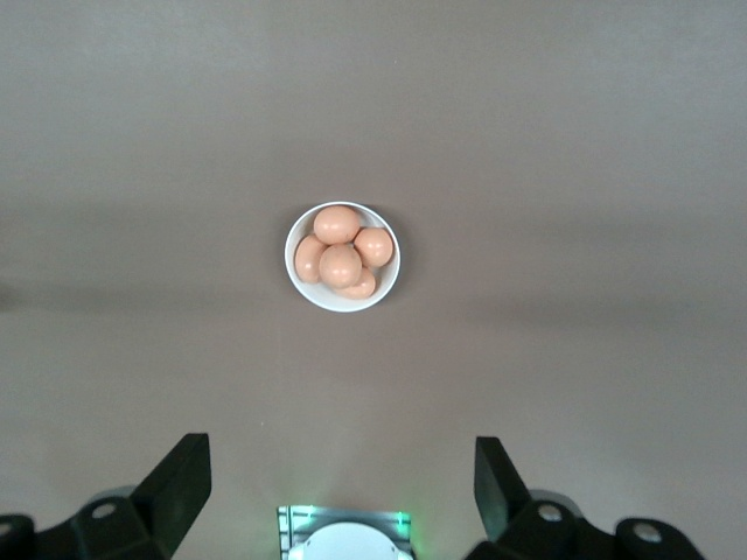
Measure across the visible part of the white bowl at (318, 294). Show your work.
True size: about 12.2 cm
Opposite edges: (285, 257), (399, 257)
Size in the image = 399 - 285 = 114 px
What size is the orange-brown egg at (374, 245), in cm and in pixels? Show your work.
True size: about 4.1 cm
Opposite edges: (366, 229), (383, 264)
Size in the image = sqrt((383 - 366)^2 + (264 - 229)^2) = 39 px
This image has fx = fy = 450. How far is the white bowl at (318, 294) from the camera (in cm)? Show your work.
Depth = focal length * true size / size in the image = 450 * 12.2 / 114 = 48.2 cm
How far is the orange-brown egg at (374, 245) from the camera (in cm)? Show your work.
Depth = focal length * true size / size in the image = 450 * 4.1 / 39 = 47.3 cm
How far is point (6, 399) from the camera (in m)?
0.62
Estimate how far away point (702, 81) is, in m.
0.43
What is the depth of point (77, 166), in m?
0.50
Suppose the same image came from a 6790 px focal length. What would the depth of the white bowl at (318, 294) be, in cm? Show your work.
Depth = focal length * true size / size in the image = 6790 * 12.2 / 114 = 726.6 cm
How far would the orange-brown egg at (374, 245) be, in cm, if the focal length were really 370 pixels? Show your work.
Depth = focal length * true size / size in the image = 370 * 4.1 / 39 = 38.9 cm
